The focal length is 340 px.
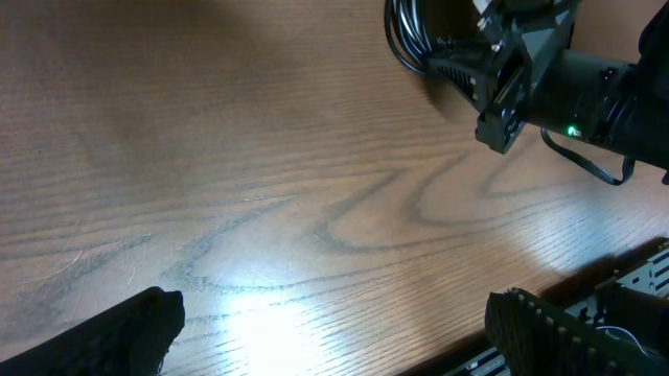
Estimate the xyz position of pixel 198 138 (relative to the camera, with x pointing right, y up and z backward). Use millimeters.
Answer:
(-103, 37, -251)

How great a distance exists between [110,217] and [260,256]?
109 mm

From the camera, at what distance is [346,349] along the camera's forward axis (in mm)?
311

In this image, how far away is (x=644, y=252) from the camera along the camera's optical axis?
50.6 centimetres

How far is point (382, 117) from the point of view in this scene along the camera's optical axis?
313mm

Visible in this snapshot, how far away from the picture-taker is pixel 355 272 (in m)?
0.31

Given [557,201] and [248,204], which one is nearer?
[248,204]

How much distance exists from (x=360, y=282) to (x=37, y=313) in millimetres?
236

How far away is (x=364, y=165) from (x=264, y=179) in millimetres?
91

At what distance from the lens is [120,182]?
0.23 meters

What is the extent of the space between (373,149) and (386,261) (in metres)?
0.11

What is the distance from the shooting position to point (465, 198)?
1.178ft

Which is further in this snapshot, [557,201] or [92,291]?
[557,201]

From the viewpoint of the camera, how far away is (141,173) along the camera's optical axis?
0.780 feet

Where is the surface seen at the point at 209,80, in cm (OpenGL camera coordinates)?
(-9.5, 8.0, -25.2)

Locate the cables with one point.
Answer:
(406, 38)

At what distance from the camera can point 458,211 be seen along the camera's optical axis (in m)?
0.36

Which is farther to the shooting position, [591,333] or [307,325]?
[307,325]
